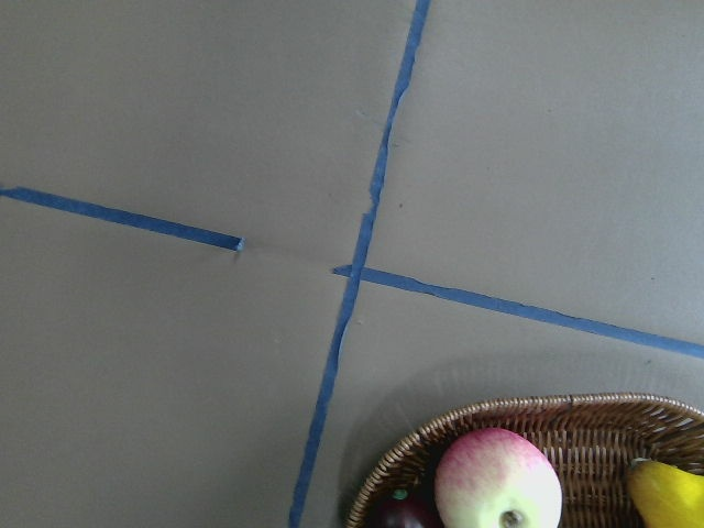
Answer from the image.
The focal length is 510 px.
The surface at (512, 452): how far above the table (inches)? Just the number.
2.4
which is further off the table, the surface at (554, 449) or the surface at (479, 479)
surface at (479, 479)
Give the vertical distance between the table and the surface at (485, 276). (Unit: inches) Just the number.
0.0
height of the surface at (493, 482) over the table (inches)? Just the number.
2.8
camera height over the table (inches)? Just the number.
15.2
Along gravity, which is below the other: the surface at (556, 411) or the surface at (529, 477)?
surface at (556, 411)
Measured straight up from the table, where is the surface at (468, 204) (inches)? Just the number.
0.0
